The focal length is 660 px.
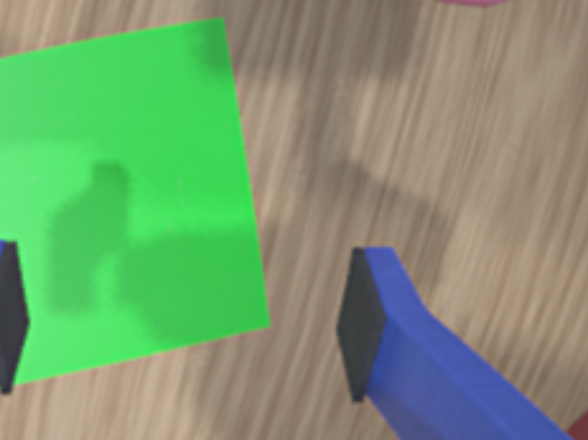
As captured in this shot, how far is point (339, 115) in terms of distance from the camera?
0.748ft

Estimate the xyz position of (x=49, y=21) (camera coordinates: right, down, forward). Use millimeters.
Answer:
(-74, -63, 188)

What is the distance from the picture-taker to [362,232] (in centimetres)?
24.1

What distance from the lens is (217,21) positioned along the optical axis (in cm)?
20.4

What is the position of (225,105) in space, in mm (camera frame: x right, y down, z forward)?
(-22, -37, 211)

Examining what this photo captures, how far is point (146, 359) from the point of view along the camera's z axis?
224 mm

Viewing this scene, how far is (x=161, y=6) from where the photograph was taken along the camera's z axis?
0.199 metres

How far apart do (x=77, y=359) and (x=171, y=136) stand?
83 millimetres

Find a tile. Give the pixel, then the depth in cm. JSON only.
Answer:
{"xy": [98, 189], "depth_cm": 20.3}

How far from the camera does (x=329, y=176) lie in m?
0.232

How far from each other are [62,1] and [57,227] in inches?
2.86

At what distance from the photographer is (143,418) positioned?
22.8cm

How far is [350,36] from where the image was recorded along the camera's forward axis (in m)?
0.223
